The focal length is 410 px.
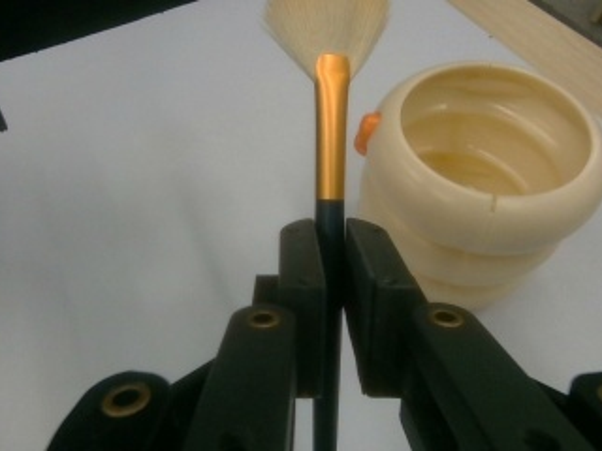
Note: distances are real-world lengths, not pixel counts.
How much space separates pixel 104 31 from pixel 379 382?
439mm

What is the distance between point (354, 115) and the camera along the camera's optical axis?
12.85 inches

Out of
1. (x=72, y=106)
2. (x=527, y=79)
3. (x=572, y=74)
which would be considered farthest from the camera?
(x=572, y=74)

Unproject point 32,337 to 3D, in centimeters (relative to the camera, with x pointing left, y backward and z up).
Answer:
(16.0, -23.8, -6.7)

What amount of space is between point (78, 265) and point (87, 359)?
0.06 meters

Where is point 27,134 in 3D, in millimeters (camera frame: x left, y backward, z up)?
(223, -325, 74)

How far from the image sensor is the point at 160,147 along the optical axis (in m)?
0.31

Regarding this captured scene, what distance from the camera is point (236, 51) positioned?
0.37 metres

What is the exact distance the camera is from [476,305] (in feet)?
0.76

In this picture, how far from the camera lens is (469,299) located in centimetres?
22.4

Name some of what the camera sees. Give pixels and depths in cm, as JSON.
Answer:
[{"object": "brush", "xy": [328, 141], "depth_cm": 8.5}]

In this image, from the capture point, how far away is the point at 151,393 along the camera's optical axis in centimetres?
5.6

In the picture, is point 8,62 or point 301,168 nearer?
point 301,168

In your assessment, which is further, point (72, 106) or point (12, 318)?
point (72, 106)

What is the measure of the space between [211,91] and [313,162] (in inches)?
4.63

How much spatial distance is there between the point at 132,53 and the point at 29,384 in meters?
0.29

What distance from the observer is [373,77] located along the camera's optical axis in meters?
0.35

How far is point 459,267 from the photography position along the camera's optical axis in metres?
0.19
